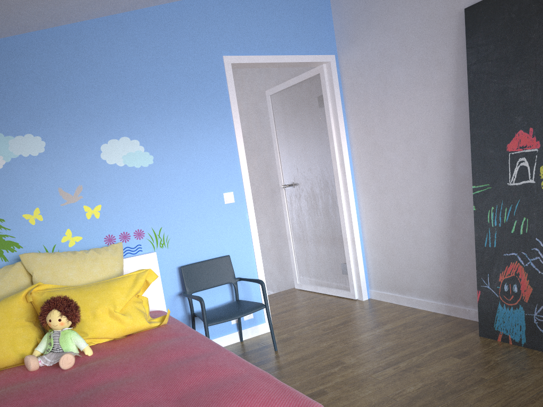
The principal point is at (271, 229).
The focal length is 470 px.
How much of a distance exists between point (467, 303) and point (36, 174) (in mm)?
2968

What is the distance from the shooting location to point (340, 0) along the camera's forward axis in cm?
383

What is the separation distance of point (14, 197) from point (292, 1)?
2544 millimetres

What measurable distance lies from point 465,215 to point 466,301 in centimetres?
62

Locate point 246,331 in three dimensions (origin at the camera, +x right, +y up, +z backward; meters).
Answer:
(-0.19, -0.78, -3.59)

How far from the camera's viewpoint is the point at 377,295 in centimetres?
409

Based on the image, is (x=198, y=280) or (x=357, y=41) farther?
(x=357, y=41)

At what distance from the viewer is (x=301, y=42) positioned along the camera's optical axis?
381cm

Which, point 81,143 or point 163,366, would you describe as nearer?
point 163,366

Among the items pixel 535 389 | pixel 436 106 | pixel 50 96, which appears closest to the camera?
pixel 535 389

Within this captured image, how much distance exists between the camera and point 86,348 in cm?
224

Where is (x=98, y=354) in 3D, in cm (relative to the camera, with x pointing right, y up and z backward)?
(-83, -60, -225)

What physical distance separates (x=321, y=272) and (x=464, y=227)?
166 centimetres

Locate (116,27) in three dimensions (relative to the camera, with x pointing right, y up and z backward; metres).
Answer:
(-1.03, 1.34, -3.11)

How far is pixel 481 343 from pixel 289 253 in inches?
107

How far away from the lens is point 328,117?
13.3 feet

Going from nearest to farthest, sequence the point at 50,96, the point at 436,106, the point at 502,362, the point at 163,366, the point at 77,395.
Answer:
the point at 77,395 → the point at 163,366 → the point at 502,362 → the point at 50,96 → the point at 436,106

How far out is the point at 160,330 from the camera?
8.18 feet

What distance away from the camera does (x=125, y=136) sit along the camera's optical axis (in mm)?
3151

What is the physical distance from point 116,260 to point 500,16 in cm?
265

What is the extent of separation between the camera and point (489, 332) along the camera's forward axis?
9.47 feet

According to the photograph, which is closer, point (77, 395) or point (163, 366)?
point (77, 395)

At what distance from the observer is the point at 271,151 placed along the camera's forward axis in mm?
5241
